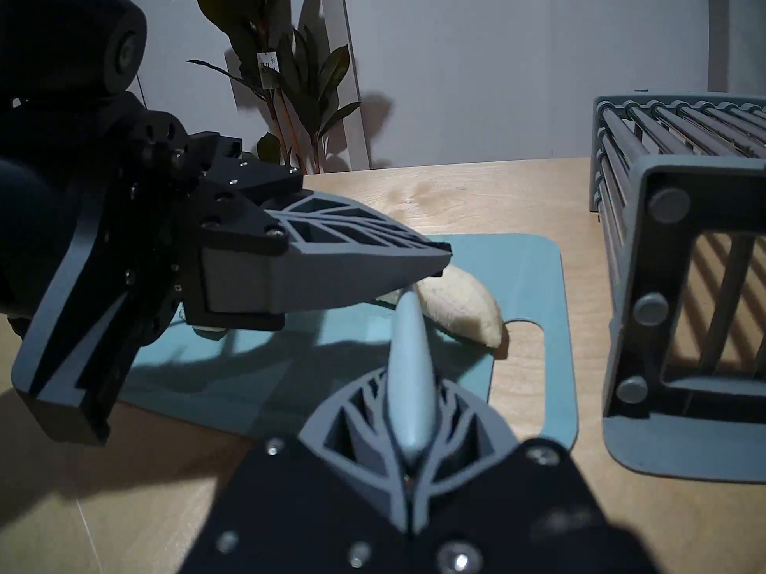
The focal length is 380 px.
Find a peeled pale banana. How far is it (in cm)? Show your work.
Position in the image: (460, 308)
Edge pixels: (446, 330), (481, 283)
Apparent span = sqrt((481 - 446)**2 + (330 - 283)**2) = 59 px
Real span ~ 2.7 cm
Distance from the camera = focal length * real span / apparent span = 380 * 2.7 / 59 = 17.4 cm
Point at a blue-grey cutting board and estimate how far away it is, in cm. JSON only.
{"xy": [525, 269], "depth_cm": 22.6}
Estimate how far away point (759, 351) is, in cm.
10.5
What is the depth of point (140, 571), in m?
0.09
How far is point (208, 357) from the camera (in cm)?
18.9
